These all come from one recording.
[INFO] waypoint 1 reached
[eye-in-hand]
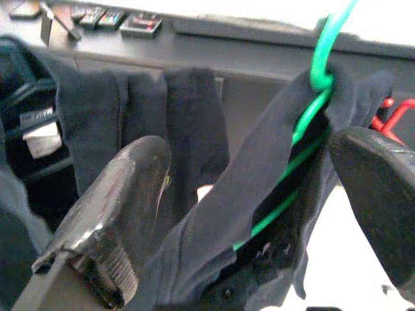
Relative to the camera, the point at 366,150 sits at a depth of 0.079 m.
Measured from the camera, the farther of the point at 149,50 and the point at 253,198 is the point at 149,50.
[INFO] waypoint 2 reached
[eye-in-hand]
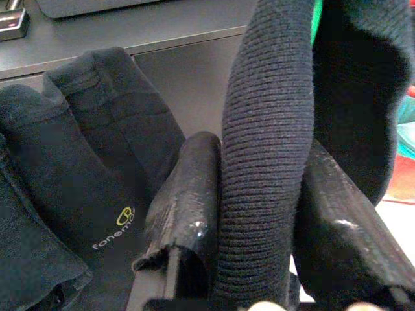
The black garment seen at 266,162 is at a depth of 0.057 m.
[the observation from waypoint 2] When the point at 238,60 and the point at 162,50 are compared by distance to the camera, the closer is the point at 238,60.
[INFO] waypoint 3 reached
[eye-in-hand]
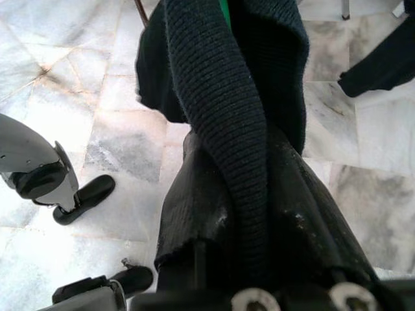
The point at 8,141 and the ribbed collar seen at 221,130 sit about 0.372 m from each other.
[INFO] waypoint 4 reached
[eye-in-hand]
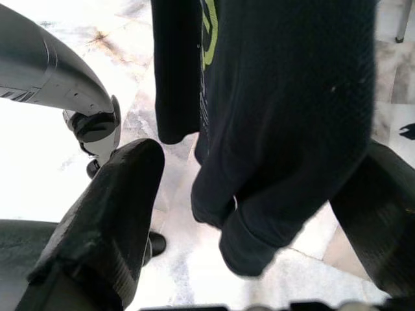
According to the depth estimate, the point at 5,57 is 0.257 m from the camera.
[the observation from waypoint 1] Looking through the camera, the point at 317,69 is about 0.096 m away.
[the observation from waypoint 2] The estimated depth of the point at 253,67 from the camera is 0.060 m.
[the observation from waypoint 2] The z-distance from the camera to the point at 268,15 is 0.060 m.
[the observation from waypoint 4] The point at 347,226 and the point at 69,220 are 0.080 m apart.
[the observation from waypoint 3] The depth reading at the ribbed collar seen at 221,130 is 0.058 m.
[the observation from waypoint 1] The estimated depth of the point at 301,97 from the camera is 0.104 m.
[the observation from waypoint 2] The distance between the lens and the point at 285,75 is 0.058 m.
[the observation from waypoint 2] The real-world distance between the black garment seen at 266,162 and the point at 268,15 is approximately 0.034 m.
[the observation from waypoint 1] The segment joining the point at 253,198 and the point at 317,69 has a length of 0.055 m.
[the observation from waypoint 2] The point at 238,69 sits 0.063 m from the camera.
